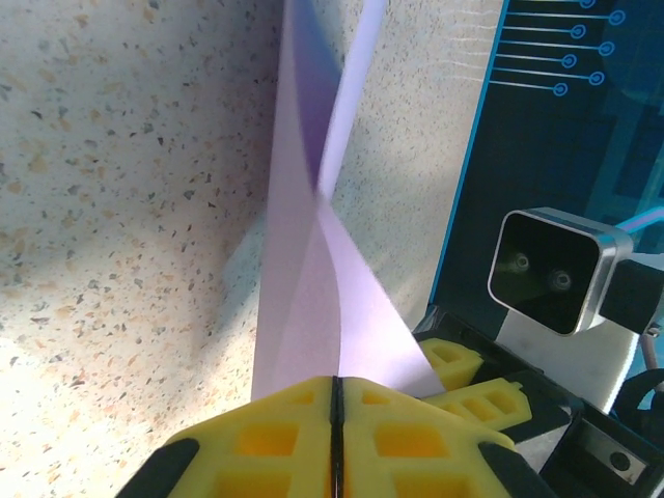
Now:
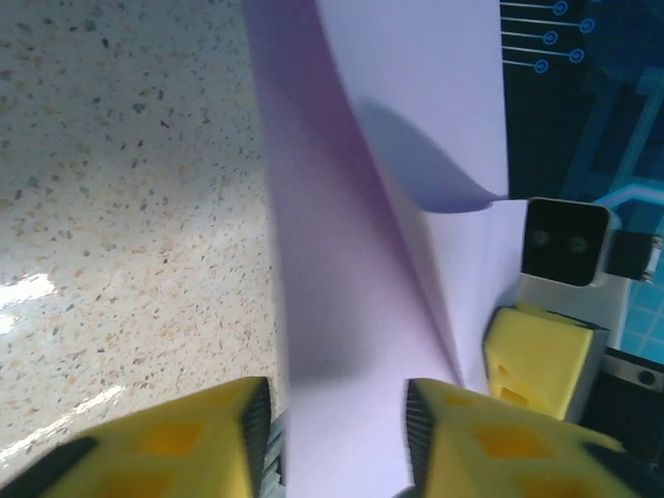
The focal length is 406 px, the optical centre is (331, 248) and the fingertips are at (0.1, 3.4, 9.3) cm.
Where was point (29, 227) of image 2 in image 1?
[88, 327]
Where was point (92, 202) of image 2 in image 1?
[145, 292]
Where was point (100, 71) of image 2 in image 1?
[155, 167]
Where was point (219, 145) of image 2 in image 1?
[260, 214]
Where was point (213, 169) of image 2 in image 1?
[254, 238]
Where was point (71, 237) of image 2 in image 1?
[125, 328]
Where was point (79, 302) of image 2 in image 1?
[131, 389]
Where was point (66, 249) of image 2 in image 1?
[121, 341]
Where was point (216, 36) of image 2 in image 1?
[259, 113]
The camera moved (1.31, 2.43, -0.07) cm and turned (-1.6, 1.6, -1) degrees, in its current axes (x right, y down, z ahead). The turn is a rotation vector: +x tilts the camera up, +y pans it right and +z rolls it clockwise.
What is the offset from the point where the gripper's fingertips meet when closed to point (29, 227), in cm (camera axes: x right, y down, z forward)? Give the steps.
In image 1: (88, 327)
Lens distortion: small
Without the rotation = (88, 327) rotated by (1.6, -1.6, 1) degrees = (72, 312)
Parallax in y = 312 - 227 = 85 px
Pixels from centre = 312 - 248 = 64 px
Depth = (focal length * move down - pixels from centre * move ahead) / parallax = (406 * 2.43 - 64 * (-0.07)) / 85 = (986.58 - (-4.48)) / 85 = 991.06 / 85 = 11.7 cm
Right of the camera ~ -8.9 cm
Down from the camera ~ -0.6 cm
From the fingertips = (right, down, depth) - fingertips = (-8.9, -0.6, 11.7) - (0.1, 3.4, 9.3) = (-9.0, -4.0, 2.4) cm
Would the fingertips close on that exact spot? no
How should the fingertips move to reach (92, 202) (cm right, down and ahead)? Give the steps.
In image 1: (145, 292)
Lens distortion: small
Without the rotation = (145, 292) rotated by (1.6, -1.6, 1) degrees = (131, 278)
Parallax in y = 278 - 202 = 76 px
Pixels from centre = 278 - 248 = 30 px
Depth = (focal length * move down - pixels from centre * move ahead) / parallax = (406 * 2.43 - 30 * (-0.07)) / 76 = (986.58 - (-2.1)) / 76 = 988.68 / 76 = 13.0 cm
Right of the camera = (x - centre x) * depth / focal length = (92 - 331) * 13.0 / 406 = -7.7 cm
Down from the camera = (y - centre y) * depth / focal length = (202 - 248) * 13.0 / 406 = -1.5 cm
From the fingertips = (right, down, depth) - fingertips = (-7.7, -1.5, 13.0) - (0.1, 3.4, 9.3) = (-7.8, -4.9, 3.7) cm
Would the fingertips close on that exact spot? no
